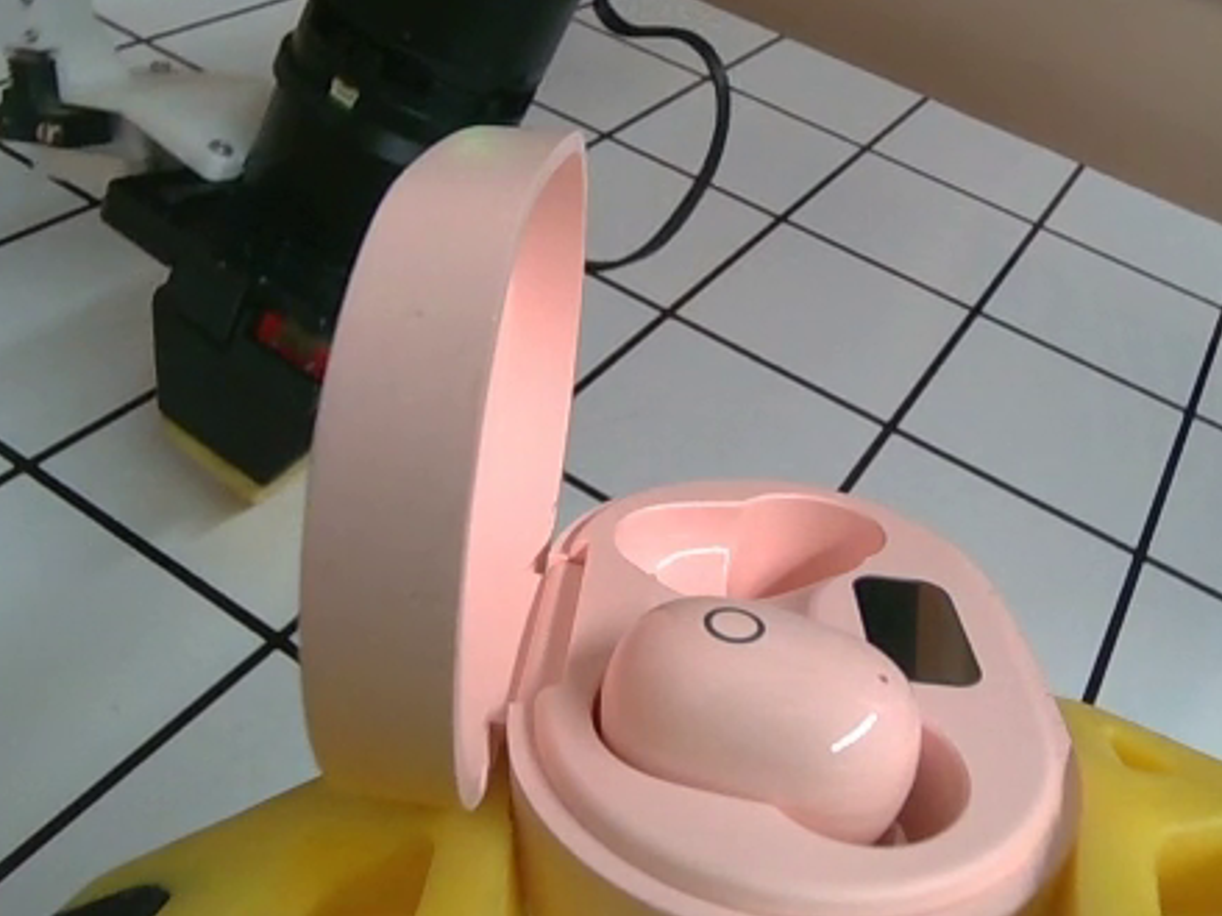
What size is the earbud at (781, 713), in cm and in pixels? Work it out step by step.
Physical size ~ 2.1 cm
Edges: (614, 656), (917, 760)
Size in pixels = sqrt((917 - 614)**2 + (760 - 656)**2) = 320 px
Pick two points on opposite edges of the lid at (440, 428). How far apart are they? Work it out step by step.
Physical size ~ 4.3 cm
Edges: (395, 796), (478, 130)
Size in pixels = sqrt((478 - 395)**2 + (796 - 130)**2) = 671 px
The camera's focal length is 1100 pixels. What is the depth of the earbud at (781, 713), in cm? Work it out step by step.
Depth = focal length * physical size / size in pixels = 1100 * 2.1 / 320 = 7.2 cm
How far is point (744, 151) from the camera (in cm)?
55.9
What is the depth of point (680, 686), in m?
0.068
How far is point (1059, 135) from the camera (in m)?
0.697
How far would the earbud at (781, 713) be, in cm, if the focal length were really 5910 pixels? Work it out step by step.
Depth = focal length * physical size / size in pixels = 5910 * 2.1 / 320 = 38.8 cm
